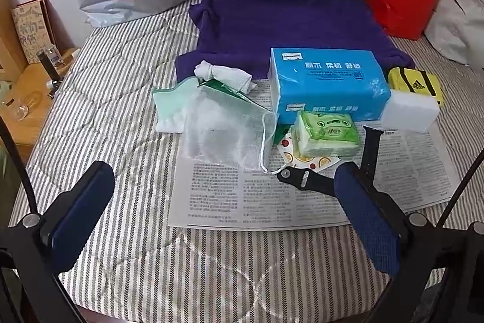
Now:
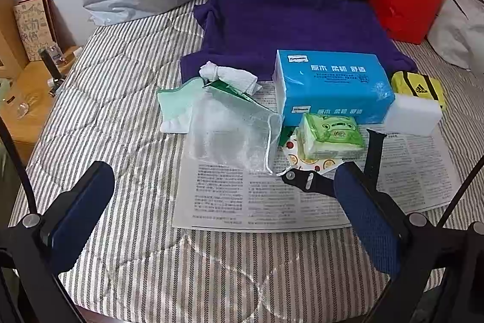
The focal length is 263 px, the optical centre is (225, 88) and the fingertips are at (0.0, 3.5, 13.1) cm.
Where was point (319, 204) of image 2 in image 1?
[314, 202]
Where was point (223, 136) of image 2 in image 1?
[218, 135]
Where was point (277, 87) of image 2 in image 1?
[272, 85]
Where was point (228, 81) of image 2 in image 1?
[222, 80]
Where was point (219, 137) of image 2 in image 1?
[214, 136]
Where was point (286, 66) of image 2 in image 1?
[280, 64]
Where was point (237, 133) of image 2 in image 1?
[232, 132]
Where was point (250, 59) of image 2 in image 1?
[245, 57]
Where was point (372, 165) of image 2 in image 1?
[368, 163]
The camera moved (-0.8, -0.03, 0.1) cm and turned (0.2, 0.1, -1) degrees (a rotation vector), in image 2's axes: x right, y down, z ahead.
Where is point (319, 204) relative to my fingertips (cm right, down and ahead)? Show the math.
In image 1: (314, 202)
Lens distortion: too large to triangulate
Depth by eye ≈ 25.9 cm
Right of the camera ≈ 10.4 cm
Down from the camera ≈ 12.8 cm
From the fingertips = (right, down, depth) - fingertips = (10.4, 12.8, 25.9) - (0.0, 3.5, 13.1) = (10.4, 9.3, 12.8) cm
Is that point where the fingertips would close? no
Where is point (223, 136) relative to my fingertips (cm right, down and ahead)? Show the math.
In image 1: (218, 135)
Lens distortion: small
Corrected for the turn = (218, 135) rotated by (-0.2, -0.1, 1) degrees = (217, 136)
Disparity in x = 217 - 223 = -6 px, too small to triangulate
Depth by eye ≈ 31.6 cm
Right of the camera = (x - centre x) * depth / focal length = (223 - 225) * 31.6 / 263 = -0.2 cm
Down from the camera = (y - centre y) * depth / focal length = (136 - 88) * 31.6 / 263 = 5.8 cm
From the fingertips = (right, down, depth) - fingertips = (-0.2, 5.8, 31.6) - (0.0, 3.5, 13.1) = (-0.2, 2.3, 18.5) cm
Is that point where the fingertips would close? no
